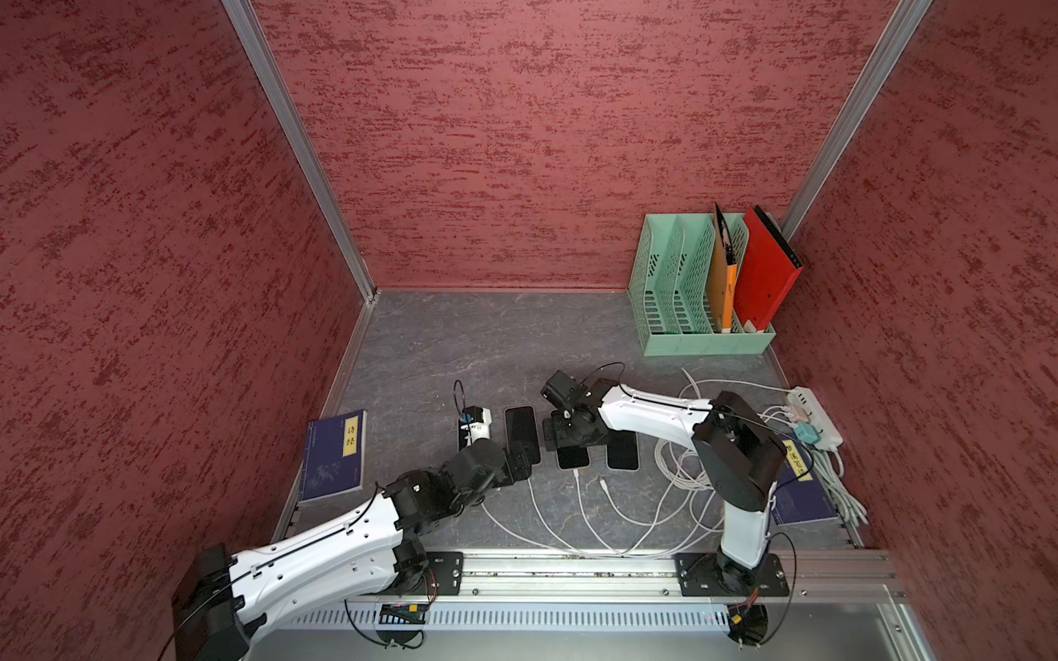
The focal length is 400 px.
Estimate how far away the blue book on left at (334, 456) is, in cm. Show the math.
Physical size ≈ 13.8 cm
Endpoints: (304, 455), (364, 456)
Size in pixels = √((364 − 304)² + (456 − 455)²) = 60 px
Distance = focal length × physical size / size in pixels = 400 × 13.8 / 60 = 92.0 cm
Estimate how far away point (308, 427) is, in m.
0.938
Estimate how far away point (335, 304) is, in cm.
108.7
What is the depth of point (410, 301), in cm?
120.5
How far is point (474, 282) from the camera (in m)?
1.258
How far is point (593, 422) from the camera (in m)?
0.676
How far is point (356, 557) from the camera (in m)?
0.511
